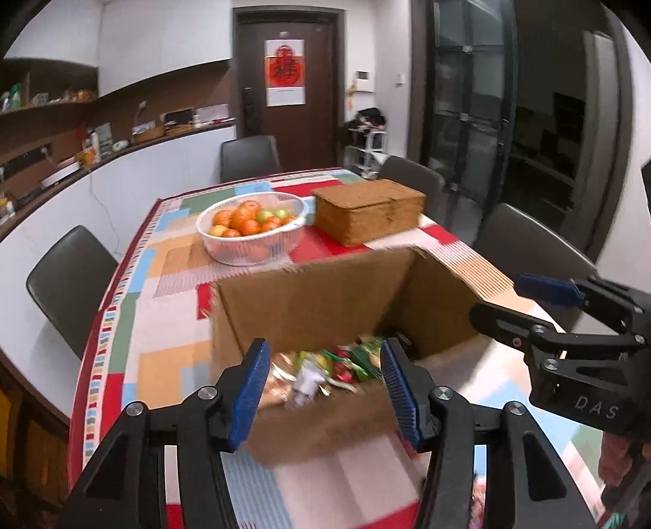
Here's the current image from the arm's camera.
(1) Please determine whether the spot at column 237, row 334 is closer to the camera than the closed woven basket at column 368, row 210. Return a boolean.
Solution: true
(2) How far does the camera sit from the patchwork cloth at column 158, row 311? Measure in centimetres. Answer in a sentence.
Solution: From the viewpoint of this photo, the patchwork cloth at column 158, row 311 is 40 cm away.
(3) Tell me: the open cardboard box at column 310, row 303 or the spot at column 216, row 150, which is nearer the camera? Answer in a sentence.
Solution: Out of the open cardboard box at column 310, row 303 and the spot at column 216, row 150, closest to the camera is the open cardboard box at column 310, row 303.
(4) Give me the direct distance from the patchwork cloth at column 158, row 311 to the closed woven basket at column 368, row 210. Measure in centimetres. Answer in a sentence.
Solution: The distance from the patchwork cloth at column 158, row 311 to the closed woven basket at column 368, row 210 is 47 cm.
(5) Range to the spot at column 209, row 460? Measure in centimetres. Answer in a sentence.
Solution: The distance from the camera to the spot at column 209, row 460 is 5 cm.
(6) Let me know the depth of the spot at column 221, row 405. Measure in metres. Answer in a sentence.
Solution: The spot at column 221, row 405 appears at a camera distance of 0.07 m.
